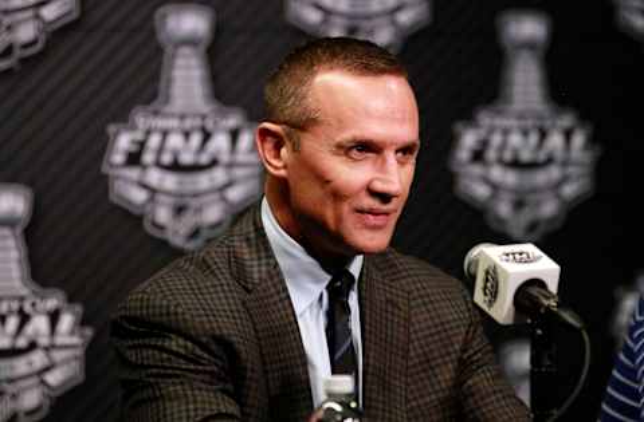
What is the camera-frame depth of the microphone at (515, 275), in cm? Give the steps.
Edges: (469, 251), (582, 327)
Physical size across the view ≈ 14.9 cm
Size in the image = sqrt((582 - 469)^2 + (327 - 251)^2) = 136 px
Focal length ≈ 2510 px
Distance from the camera = focal length * physical size / size in the image = 2510 * 14.9 / 136 = 275.0 cm
